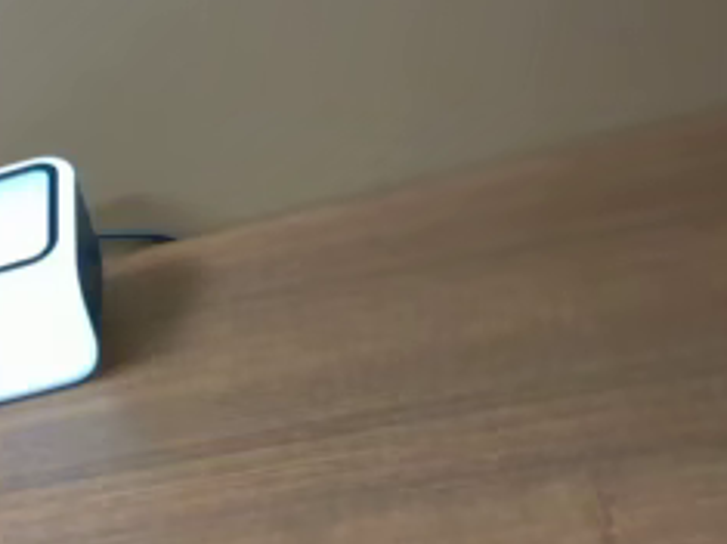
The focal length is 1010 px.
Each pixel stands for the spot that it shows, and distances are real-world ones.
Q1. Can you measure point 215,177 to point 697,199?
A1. The actual distance between point 215,177 and point 697,199 is close to 0.269 meters.

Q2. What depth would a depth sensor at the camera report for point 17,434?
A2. The distance from the camera to point 17,434 is 0.475 meters.

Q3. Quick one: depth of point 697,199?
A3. Point 697,199 lies at roughly 0.532 meters from the camera.

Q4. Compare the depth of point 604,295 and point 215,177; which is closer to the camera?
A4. Comparing how far point 604,295 and point 215,177 are from the camera, the nearer is point 604,295.

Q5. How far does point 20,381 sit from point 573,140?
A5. The distance separating point 573,140 and point 20,381 is roughly 0.350 meters.

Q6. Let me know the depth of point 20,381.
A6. In this image, the depth of point 20,381 is roughly 0.497 meters.

